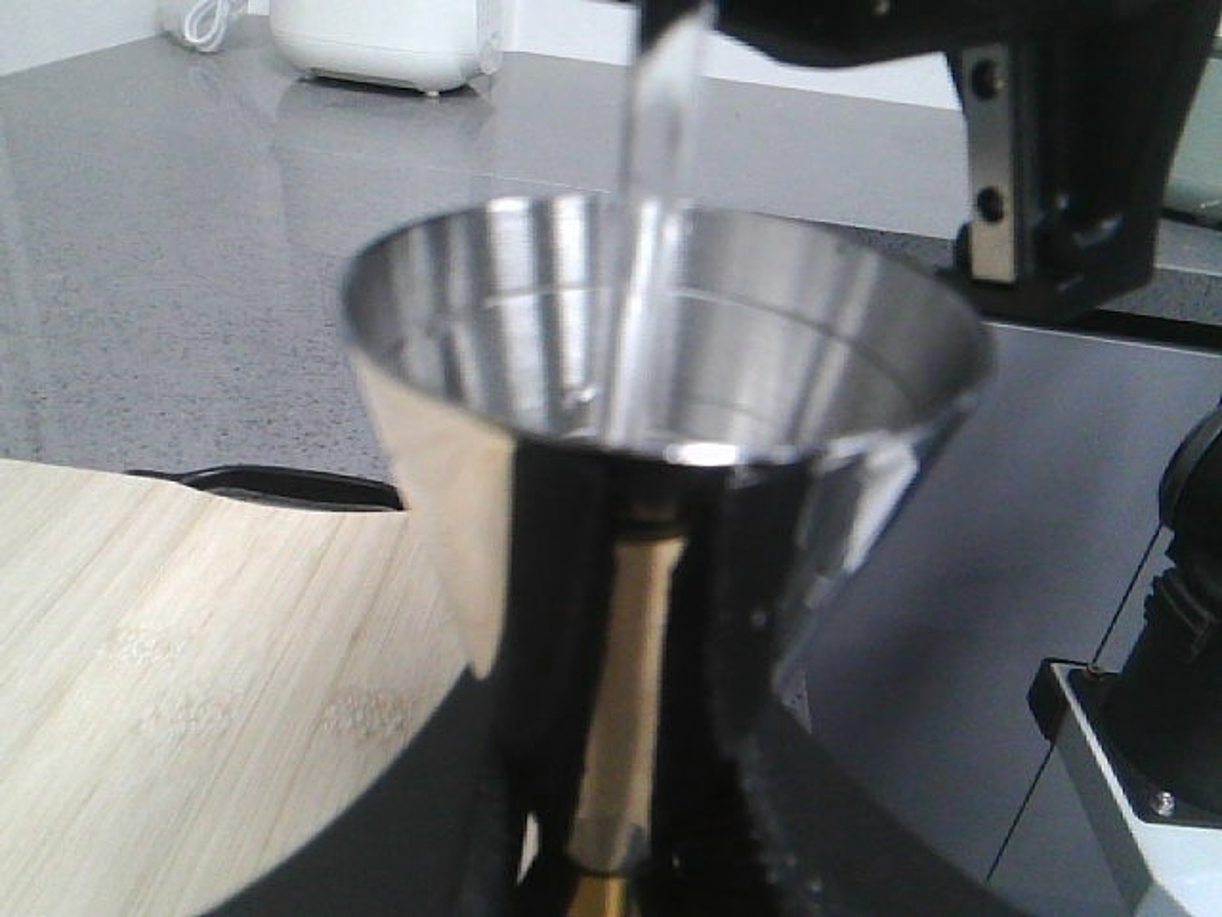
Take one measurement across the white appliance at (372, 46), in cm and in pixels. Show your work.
Real span ≈ 21.1 cm
Endpoints: (279, 46), (499, 46)
Span in pixels = 499 − 279 = 220 px
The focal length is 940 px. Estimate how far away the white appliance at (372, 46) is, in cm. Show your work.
Depth = focal length × real span / span in pixels = 940 × 21.1 / 220 = 90.2 cm
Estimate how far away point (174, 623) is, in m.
0.246
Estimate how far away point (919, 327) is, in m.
0.118
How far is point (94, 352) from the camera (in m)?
0.407
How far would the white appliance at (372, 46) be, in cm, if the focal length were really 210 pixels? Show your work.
Depth = focal length × real span / span in pixels = 210 × 21.1 / 220 = 20.1 cm
